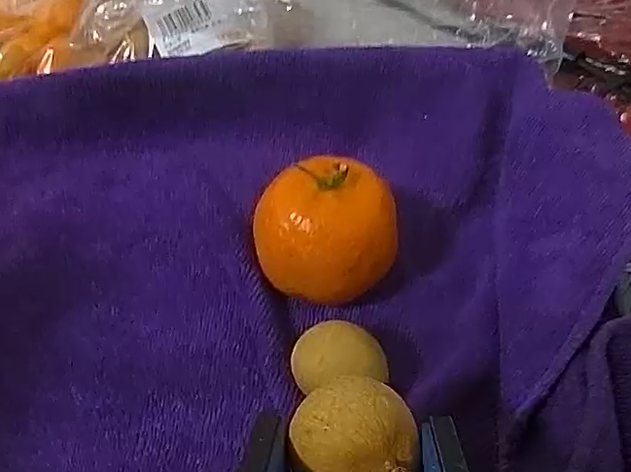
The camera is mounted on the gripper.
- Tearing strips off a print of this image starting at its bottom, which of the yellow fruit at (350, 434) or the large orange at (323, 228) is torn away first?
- The yellow fruit.
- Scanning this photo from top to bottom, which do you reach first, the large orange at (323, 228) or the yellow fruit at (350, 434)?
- The large orange.
